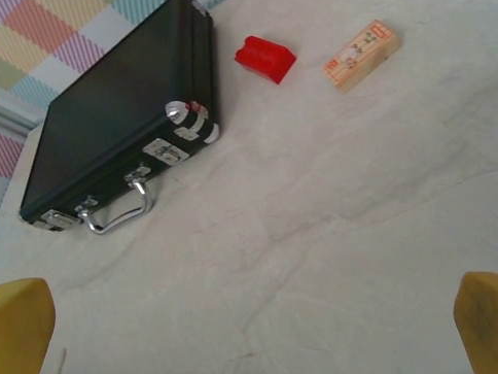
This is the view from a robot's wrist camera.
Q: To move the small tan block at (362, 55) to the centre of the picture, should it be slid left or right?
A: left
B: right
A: A
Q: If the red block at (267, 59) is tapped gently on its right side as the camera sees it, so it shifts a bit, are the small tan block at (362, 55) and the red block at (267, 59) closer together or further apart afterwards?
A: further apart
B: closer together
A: A
